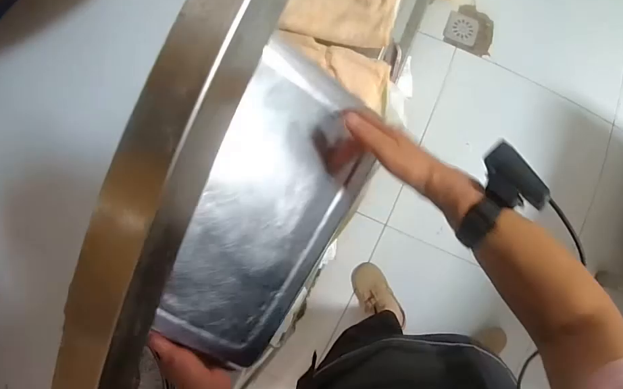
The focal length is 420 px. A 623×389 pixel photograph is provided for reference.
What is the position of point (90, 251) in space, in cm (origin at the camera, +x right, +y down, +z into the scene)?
(-10.9, 2.9, 18.4)

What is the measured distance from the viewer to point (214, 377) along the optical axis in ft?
1.297

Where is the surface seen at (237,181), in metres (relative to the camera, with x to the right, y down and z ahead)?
(-0.078, -0.013, 0.430)

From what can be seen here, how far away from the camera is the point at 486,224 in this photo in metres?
0.336

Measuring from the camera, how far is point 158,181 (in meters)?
0.181

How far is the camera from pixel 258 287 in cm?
45.8

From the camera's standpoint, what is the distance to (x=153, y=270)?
0.670 ft

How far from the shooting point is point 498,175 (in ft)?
1.138

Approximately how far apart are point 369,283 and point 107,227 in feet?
3.474

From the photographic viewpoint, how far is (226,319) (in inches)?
17.57

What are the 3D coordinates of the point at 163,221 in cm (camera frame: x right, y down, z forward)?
(-7.2, 1.4, 19.4)

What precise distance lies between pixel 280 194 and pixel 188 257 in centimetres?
12.1

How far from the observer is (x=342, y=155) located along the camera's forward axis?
1.591 feet

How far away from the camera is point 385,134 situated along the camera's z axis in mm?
387
